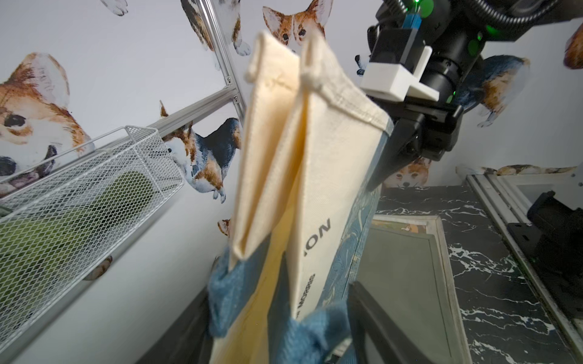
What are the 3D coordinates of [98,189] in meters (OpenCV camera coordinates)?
(-0.262, 0.015, 0.285)

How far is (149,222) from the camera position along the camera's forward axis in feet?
1.52

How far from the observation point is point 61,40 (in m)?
0.34

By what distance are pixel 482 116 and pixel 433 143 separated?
1.752 feet

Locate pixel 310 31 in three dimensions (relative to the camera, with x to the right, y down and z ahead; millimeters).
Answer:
(73, -400, 595)

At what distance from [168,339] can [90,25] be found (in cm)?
55.8

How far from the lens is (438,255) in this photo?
44.6cm

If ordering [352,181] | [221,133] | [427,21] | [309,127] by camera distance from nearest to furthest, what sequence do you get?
1. [309,127]
2. [352,181]
3. [427,21]
4. [221,133]

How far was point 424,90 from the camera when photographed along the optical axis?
0.617 ft

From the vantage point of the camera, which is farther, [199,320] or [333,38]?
[333,38]

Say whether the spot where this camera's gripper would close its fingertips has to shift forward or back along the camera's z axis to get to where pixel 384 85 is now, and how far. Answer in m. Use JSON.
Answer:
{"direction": "forward", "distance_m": 0.070}

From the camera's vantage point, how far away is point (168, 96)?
1.721 feet

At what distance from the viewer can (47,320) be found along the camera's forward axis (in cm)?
31.3

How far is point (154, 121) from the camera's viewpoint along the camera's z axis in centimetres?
48.4

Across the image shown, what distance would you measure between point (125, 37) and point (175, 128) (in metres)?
0.20

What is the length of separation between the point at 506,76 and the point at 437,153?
1.709 ft

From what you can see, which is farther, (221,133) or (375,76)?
(221,133)

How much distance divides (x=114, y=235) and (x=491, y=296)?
673 millimetres

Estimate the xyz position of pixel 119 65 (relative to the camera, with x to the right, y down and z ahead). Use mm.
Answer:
(-346, -220, 424)

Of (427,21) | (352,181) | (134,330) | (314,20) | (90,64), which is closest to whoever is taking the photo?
(352,181)

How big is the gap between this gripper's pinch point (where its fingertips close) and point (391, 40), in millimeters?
186

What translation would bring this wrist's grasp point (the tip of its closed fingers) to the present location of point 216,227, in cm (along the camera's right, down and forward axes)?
(-21.7, 9.8, 55.0)

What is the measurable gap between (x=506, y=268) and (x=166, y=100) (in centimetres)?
85.0

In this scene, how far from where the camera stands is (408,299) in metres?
0.40

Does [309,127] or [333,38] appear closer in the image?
[309,127]

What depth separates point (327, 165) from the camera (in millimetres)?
77

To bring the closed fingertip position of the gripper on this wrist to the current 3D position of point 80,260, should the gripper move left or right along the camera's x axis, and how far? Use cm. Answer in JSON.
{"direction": "left", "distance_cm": 26.4}
